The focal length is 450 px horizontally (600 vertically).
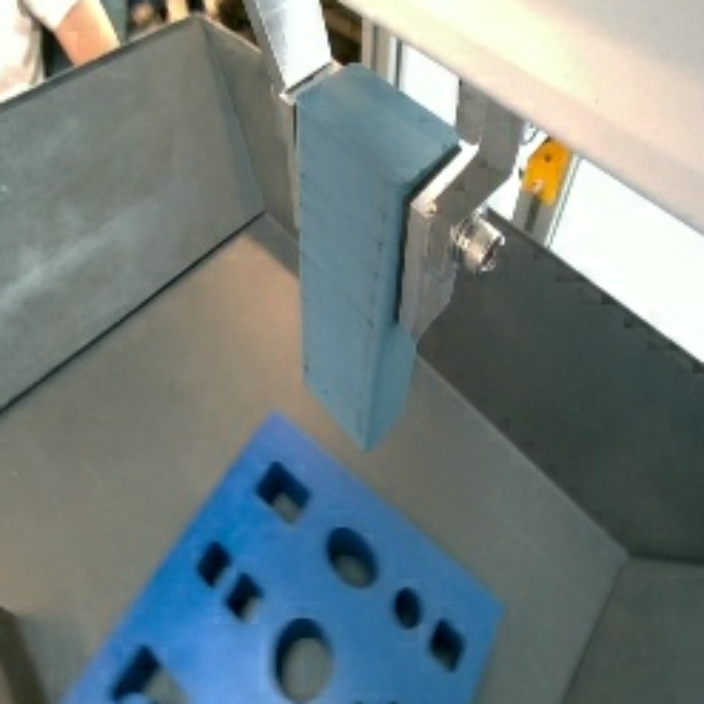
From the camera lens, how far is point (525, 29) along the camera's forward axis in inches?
2.83

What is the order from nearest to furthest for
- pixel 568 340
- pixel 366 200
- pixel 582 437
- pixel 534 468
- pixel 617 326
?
pixel 366 200 < pixel 617 326 < pixel 568 340 < pixel 582 437 < pixel 534 468

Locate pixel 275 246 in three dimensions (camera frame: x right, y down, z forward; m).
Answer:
(-0.103, -0.106, 0.592)

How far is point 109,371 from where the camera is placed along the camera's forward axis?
0.491 m

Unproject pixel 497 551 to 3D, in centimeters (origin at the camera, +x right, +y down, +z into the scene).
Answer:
(13.2, 13.6, 40.6)

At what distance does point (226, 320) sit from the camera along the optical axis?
1.736 feet

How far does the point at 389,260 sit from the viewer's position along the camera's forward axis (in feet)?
0.393

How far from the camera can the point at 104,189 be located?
0.515 meters

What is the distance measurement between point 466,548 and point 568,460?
0.115m

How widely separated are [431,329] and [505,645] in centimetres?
23.4

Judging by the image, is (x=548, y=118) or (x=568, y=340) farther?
(x=568, y=340)

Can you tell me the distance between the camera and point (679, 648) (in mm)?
327

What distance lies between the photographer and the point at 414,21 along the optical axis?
8.5 centimetres

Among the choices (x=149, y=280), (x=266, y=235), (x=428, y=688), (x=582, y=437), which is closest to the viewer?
(x=428, y=688)

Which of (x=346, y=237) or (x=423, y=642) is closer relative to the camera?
(x=346, y=237)

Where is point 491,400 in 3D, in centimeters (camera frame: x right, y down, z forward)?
(14.3, 3.7, 45.7)

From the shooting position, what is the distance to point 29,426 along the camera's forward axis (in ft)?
1.500

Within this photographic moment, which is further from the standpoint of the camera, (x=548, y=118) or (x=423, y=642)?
(x=423, y=642)

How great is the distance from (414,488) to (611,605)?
179 millimetres

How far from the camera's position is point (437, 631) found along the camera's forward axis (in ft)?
1.147

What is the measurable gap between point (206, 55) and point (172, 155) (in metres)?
0.115

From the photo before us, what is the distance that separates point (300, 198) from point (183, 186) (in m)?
0.489
